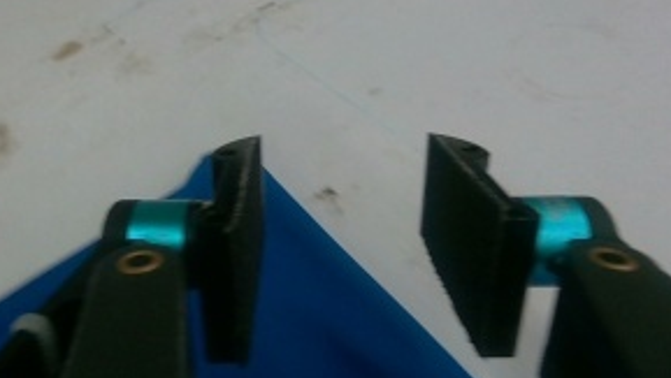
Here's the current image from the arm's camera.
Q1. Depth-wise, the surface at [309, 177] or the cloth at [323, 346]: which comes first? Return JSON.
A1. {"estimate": "cloth at [323, 346]"}

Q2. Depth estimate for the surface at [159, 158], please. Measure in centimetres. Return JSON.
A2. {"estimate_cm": 20.5}

